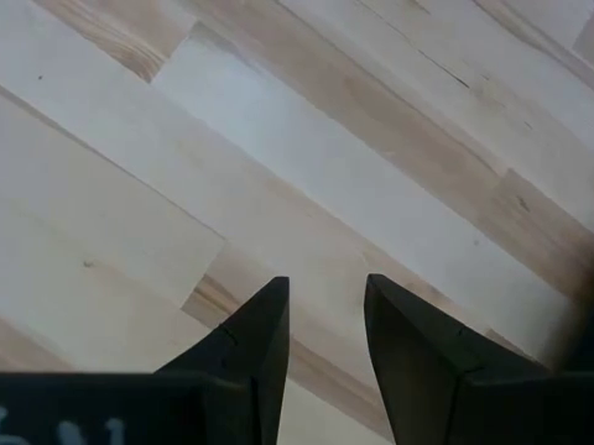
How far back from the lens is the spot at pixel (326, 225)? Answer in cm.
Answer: 22.3
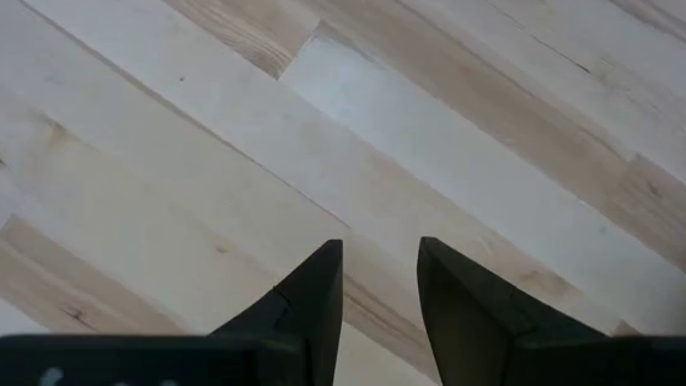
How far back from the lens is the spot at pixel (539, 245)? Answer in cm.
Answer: 22.5
